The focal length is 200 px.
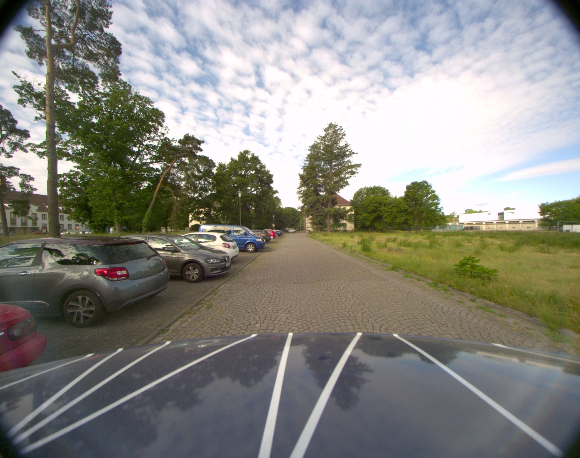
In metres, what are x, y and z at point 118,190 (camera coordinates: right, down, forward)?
(-31.07, -7.26, 36.58)

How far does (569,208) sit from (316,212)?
10527 centimetres

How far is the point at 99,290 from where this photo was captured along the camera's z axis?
3306 millimetres

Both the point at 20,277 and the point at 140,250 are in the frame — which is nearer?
the point at 20,277

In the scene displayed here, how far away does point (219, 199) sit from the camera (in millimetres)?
64113

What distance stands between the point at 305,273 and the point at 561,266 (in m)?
10.2

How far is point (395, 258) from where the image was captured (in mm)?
9660

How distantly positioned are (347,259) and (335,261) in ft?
3.78

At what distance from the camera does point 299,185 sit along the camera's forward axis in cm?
6138

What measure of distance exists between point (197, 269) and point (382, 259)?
8.46 metres

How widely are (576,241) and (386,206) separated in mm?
43552

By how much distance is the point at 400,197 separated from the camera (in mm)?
53914

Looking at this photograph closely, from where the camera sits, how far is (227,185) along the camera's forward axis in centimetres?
6496

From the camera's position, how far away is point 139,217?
127 feet

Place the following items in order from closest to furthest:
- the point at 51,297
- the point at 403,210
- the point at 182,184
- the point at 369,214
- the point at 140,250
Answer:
the point at 51,297
the point at 140,250
the point at 182,184
the point at 403,210
the point at 369,214

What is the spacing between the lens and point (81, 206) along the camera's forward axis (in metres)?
50.2

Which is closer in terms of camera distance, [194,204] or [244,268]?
[244,268]

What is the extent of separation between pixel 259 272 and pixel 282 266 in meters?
1.45

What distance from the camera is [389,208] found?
54232 millimetres

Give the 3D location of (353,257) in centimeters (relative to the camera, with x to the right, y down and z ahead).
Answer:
(387, 161, 1271)

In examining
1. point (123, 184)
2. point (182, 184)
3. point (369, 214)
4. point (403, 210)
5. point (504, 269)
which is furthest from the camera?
point (369, 214)

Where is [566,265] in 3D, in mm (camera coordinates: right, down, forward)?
(11174, 1376, 8263)

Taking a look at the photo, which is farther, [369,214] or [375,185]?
[375,185]
